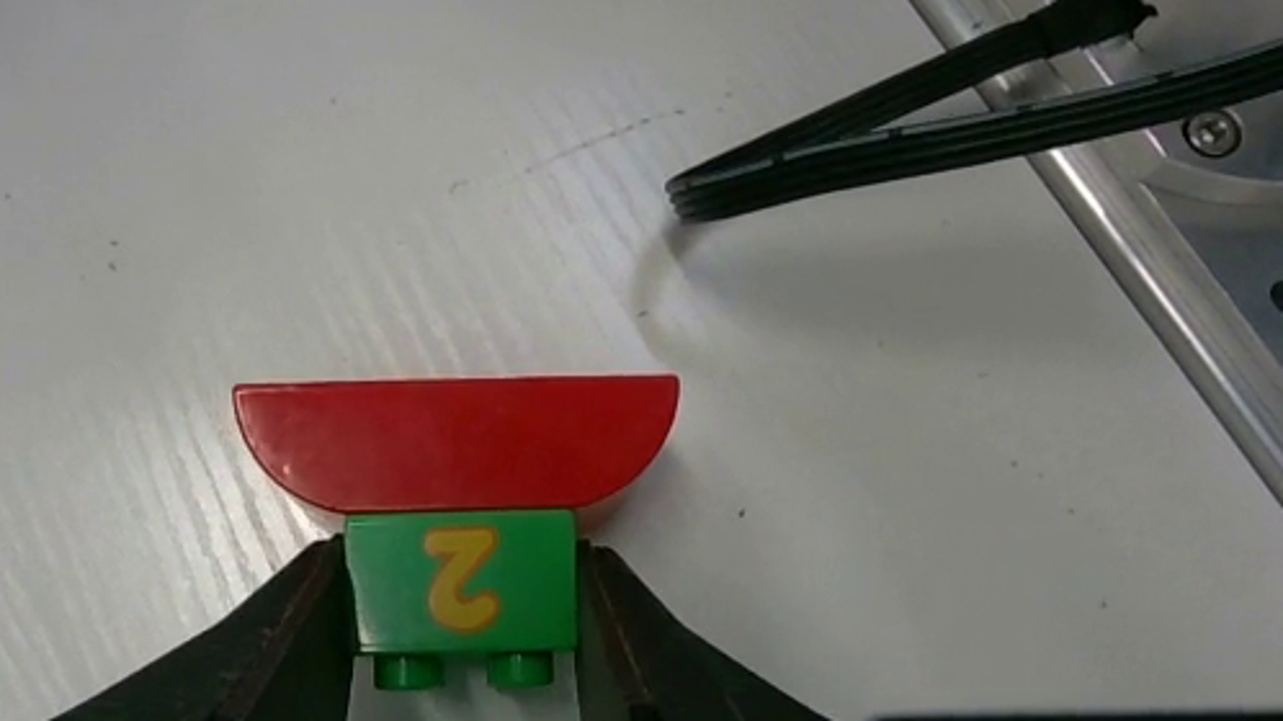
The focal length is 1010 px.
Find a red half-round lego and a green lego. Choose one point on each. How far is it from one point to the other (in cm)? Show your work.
Red half-round lego: pixel (475, 444), depth ≈ 14.1 cm
Green lego: pixel (452, 585), depth ≈ 13.7 cm
Difference across the image ≈ 1.9 cm
Depth difference = 14.1 - 13.7 = 0.4 cm
Distance = √(difference across the image² + depth difference²) = √(1.9² + 0.4²) = 1.9 cm
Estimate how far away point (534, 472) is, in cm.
14.1
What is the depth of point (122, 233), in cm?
18.0
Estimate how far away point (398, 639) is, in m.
0.136
